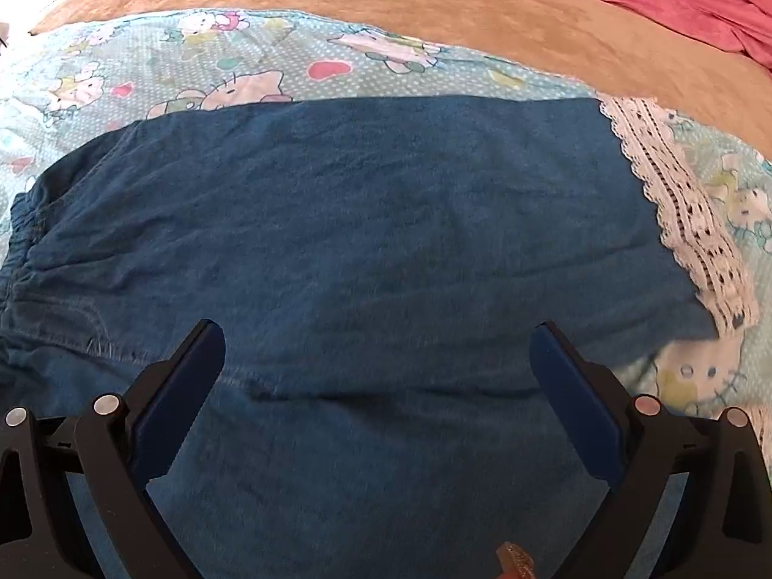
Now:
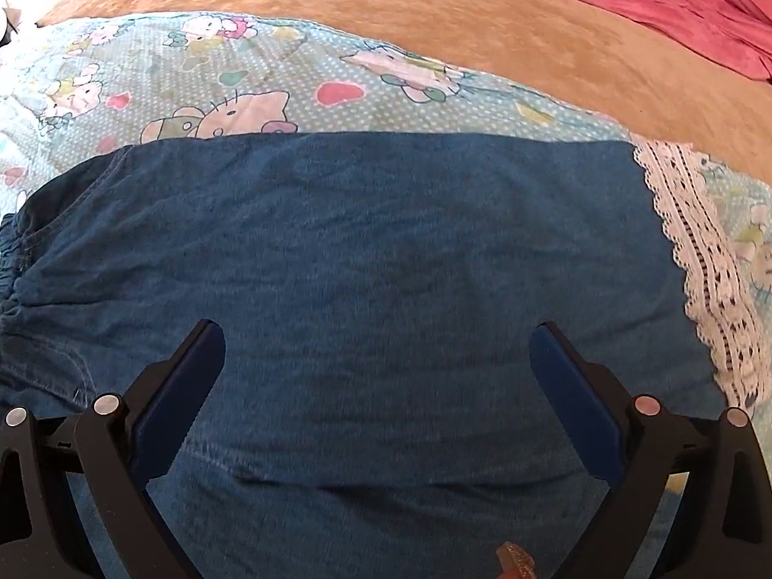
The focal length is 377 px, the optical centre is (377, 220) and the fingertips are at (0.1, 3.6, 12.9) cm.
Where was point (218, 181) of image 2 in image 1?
[224, 144]
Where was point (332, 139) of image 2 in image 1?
[324, 104]
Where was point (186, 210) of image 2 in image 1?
[195, 168]
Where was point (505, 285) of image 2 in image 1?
[487, 218]
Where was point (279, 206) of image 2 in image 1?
[280, 158]
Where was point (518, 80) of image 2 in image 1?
[490, 52]
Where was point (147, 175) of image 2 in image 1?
[157, 143]
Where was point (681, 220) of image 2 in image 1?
[649, 162]
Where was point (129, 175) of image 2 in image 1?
[140, 144]
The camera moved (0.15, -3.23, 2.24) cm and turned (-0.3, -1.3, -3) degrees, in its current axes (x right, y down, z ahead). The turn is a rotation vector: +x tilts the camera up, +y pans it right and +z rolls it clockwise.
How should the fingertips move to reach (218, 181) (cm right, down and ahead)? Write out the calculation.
Match in image 1: (224, 144)
Lens distortion: too large to triangulate
Depth ≈ 19.9 cm
Right of the camera ≈ -9.0 cm
Down from the camera ≈ -2.2 cm
From the fingertips = (right, down, depth) − fingertips = (-9.0, -2.2, 19.9) − (0.1, 3.6, 12.9) = (-9.1, -5.8, 7.0) cm
Would the fingertips close on that exact spot? no
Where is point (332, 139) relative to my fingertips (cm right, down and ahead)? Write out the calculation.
Match in image 1: (324, 104)
Lens distortion: too large to triangulate
Depth ≈ 22.2 cm
Right of the camera = (x − centre x) × depth ÷ focal length = (332 − 377) × 22.2 ÷ 377 = -2.6 cm
Down from the camera = (y − centre y) × depth ÷ focal length = (139 − 220) × 22.2 ÷ 377 = -4.8 cm
From the fingertips = (right, down, depth) − fingertips = (-2.6, -4.8, 22.2) − (0.1, 3.6, 12.9) = (-2.7, -8.4, 9.3) cm
Would the fingertips close on that exact spot? no
